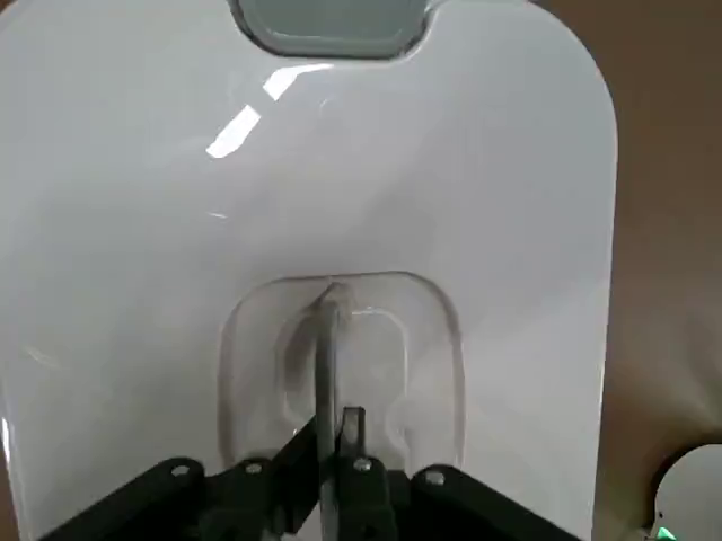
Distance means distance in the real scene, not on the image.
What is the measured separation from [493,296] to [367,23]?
113mm

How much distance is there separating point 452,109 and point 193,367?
136 millimetres

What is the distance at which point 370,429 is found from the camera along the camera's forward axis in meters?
0.17

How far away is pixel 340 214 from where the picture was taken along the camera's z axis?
6.33 inches

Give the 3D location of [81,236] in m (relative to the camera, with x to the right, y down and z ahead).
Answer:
(-0.093, -0.012, 0.144)

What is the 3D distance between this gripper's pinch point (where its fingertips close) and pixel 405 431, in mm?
33

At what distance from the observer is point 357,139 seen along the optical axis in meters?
0.16

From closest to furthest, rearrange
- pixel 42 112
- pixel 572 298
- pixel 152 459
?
pixel 42 112 < pixel 152 459 < pixel 572 298

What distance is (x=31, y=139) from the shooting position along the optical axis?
13.6 cm

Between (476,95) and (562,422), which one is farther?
(562,422)

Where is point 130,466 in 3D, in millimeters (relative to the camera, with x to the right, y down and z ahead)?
(-86, 72, 160)

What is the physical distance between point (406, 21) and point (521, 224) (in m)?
0.09

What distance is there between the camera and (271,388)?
16.5cm

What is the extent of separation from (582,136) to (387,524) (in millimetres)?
162

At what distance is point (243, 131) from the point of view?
0.491 feet

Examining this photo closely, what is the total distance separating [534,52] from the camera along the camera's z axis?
0.17 metres

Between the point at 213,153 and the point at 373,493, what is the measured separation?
0.383ft

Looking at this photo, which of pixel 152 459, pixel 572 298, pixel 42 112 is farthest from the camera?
pixel 572 298

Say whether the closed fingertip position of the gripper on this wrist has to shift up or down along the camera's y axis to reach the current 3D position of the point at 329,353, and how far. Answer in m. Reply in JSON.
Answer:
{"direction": "up", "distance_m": 0.028}

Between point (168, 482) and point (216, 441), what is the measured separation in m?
0.07

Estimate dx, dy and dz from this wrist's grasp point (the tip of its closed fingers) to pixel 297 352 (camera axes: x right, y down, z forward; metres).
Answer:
(-0.016, -0.025, 0.009)

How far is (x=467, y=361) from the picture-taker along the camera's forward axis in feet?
0.58

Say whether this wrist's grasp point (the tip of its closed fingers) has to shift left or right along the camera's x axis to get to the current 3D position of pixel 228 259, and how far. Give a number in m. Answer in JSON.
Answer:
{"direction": "left", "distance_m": 0.039}

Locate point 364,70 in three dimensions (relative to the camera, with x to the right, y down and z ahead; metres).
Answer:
(0.001, -0.072, 0.155)

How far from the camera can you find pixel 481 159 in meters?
0.17

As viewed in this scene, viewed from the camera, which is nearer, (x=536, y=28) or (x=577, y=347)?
(x=536, y=28)

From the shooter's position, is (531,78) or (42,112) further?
(531,78)
